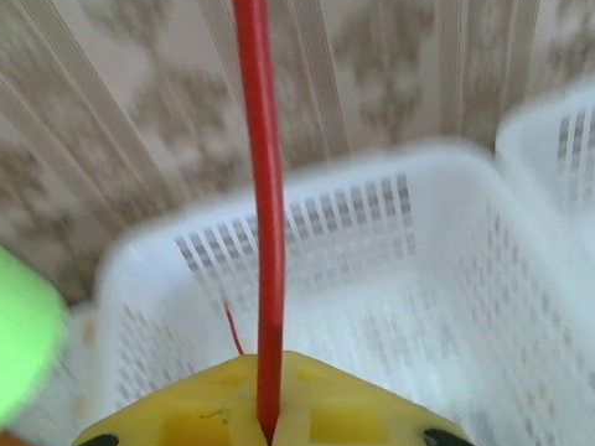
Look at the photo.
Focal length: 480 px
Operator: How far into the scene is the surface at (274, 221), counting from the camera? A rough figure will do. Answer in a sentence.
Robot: The surface at (274, 221) appears at a camera distance of 56 mm.
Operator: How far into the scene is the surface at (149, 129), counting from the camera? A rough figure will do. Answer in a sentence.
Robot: The surface at (149, 129) lies at roughly 324 mm from the camera.
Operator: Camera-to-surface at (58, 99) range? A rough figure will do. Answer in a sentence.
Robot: The surface at (58, 99) lies at roughly 290 mm from the camera.
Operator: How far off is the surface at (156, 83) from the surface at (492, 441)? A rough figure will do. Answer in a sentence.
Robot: The 3D distance between the surface at (492, 441) and the surface at (156, 83) comes to 303 mm.
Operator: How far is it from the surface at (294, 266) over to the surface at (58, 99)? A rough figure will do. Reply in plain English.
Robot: Straight-line distance, the surface at (294, 266) to the surface at (58, 99): 199 mm.
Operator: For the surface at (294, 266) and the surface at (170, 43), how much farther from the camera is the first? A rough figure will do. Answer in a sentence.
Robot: Along the optical axis, the surface at (294, 266) is offset behind the surface at (170, 43) by 85 mm.
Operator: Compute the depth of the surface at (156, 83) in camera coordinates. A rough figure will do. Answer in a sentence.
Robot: From the lens, the surface at (156, 83) is about 298 mm away.
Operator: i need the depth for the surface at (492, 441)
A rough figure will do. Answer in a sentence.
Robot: In camera coordinates, the surface at (492, 441) has a depth of 305 mm.
